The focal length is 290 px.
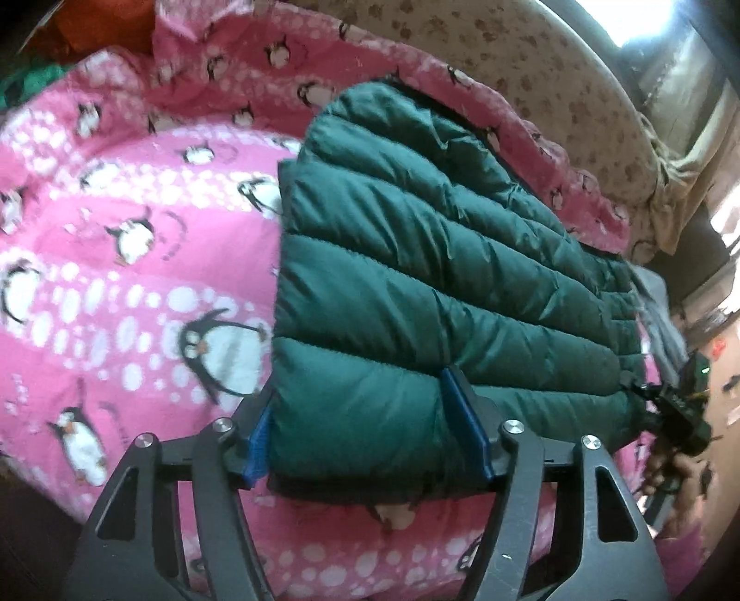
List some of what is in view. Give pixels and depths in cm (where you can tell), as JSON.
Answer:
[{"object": "bright window", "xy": [648, 18]}, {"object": "pink penguin-print blanket", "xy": [115, 277]}, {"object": "beige patterned sheet", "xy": [531, 60]}, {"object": "dark green quilted puffer jacket", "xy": [416, 258], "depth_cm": 12.2}]

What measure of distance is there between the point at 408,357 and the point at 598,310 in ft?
0.570

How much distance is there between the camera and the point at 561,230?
0.643 feet

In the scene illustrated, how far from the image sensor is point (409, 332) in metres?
0.110

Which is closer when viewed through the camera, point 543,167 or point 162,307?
point 162,307

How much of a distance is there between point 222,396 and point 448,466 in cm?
11.5

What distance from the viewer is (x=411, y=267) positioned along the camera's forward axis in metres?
0.121

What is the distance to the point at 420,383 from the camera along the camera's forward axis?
0.348ft

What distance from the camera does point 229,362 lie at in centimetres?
14.0

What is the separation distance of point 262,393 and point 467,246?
114 mm

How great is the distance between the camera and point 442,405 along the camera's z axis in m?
0.105

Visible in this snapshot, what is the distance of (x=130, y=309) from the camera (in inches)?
4.91

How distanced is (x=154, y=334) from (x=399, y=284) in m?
0.132

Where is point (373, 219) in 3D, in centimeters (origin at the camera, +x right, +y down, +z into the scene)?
(0.3, -3.6, 11.9)

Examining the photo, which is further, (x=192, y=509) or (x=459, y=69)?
(x=459, y=69)

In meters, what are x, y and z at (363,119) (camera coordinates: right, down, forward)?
(-0.002, -0.107, 0.140)

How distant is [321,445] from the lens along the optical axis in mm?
82

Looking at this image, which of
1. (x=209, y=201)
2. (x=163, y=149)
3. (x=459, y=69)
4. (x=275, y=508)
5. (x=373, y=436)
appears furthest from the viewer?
(x=459, y=69)
